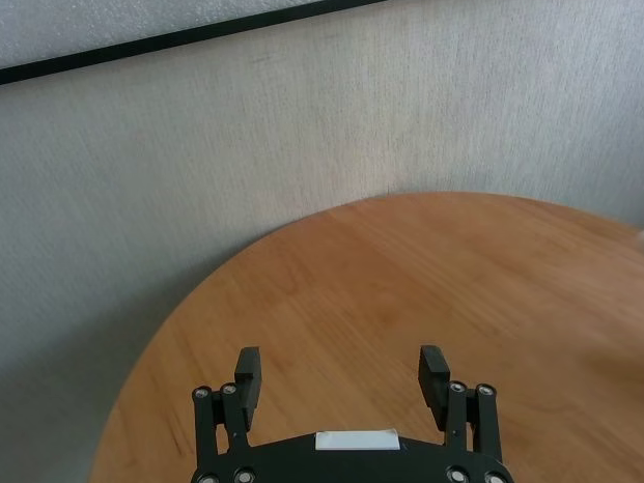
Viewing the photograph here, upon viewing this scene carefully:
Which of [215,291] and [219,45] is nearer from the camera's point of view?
[219,45]

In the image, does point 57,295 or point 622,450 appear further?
point 57,295

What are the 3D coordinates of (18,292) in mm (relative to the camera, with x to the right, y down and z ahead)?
(-359, 61, 470)

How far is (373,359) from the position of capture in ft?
1.194

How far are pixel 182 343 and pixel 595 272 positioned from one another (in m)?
0.420

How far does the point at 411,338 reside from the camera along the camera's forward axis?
37.6cm

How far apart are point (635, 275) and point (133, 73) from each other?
0.522m

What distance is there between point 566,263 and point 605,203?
438 millimetres

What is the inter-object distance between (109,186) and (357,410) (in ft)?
1.128

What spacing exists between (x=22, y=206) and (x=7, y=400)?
0.316 metres

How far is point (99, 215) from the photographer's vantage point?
1.480ft

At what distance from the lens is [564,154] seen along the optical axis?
0.642 meters

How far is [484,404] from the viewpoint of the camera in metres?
0.135

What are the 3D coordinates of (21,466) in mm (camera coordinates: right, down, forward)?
(-480, 360, 634)

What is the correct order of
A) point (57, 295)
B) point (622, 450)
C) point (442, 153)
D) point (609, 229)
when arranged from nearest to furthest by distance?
point (622, 450) → point (609, 229) → point (57, 295) → point (442, 153)

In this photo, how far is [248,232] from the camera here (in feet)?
1.738

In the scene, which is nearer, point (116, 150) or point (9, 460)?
point (116, 150)

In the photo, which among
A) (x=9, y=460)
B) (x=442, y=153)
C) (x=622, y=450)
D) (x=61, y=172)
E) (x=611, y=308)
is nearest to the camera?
(x=622, y=450)

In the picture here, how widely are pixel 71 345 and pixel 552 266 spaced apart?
1.960 ft

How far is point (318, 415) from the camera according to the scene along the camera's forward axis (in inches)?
13.00

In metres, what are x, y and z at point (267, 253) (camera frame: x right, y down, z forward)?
(-0.067, 0.015, 0.496)

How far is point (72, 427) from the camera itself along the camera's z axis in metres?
0.623

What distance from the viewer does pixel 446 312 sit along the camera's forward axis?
15.52 inches
